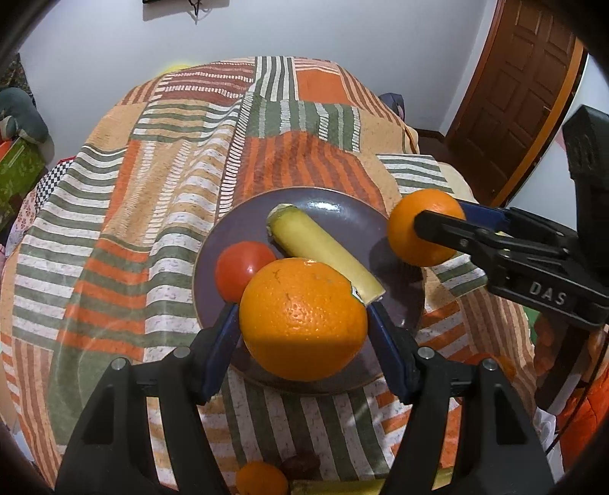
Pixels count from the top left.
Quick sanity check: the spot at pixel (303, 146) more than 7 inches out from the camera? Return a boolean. true
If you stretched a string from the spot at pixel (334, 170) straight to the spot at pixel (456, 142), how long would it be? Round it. As the crow flies, the spot at pixel (334, 170) to the spot at pixel (456, 142) is 81 inches.
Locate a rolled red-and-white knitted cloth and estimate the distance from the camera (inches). No rolled red-and-white knitted cloth in view, so I can't say.
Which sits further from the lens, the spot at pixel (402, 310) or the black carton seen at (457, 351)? I don't see a black carton.
